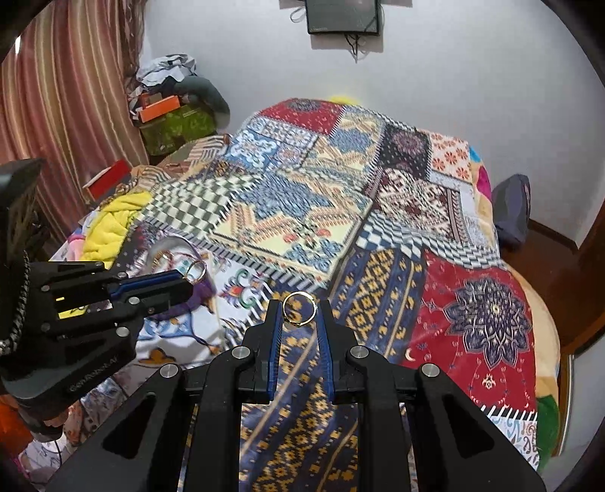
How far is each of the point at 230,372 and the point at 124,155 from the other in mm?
1979

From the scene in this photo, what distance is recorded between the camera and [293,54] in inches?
40.95

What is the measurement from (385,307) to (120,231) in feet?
1.857

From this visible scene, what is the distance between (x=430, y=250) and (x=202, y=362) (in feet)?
0.976

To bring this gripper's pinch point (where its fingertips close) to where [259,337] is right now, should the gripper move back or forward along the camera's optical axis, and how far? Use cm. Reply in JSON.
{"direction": "back", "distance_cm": 4.0}

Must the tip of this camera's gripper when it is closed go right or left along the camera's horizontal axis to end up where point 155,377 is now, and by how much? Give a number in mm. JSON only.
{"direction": "left", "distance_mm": 47}

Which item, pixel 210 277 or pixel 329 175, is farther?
pixel 329 175

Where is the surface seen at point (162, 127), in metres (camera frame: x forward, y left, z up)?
(1.237, 0.900, 0.832)

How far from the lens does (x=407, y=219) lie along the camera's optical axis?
39.0cm

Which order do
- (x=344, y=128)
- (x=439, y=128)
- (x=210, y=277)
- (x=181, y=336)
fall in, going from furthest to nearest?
1. (x=439, y=128)
2. (x=344, y=128)
3. (x=210, y=277)
4. (x=181, y=336)

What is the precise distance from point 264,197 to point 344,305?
0.604ft

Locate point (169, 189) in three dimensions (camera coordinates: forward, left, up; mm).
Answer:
(429, 264, 127)

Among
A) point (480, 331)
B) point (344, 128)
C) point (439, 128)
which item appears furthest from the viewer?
point (439, 128)

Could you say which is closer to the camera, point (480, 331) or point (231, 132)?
point (480, 331)

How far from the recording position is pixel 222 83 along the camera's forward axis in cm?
132.4

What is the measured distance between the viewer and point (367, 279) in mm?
224

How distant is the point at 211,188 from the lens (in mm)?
348

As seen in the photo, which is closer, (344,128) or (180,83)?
(344,128)

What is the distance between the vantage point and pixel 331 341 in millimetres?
86

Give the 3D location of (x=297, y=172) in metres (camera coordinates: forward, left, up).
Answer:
(0.483, -0.005, 0.167)

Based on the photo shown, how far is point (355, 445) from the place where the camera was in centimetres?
12.2

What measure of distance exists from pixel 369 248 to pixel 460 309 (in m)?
0.125

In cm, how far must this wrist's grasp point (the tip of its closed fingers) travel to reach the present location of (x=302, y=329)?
9.7

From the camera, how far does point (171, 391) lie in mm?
55

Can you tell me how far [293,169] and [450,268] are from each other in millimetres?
379

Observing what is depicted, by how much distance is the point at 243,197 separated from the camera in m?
0.315

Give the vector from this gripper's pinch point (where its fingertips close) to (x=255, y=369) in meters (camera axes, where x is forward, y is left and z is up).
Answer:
(-0.056, 0.015, -0.005)
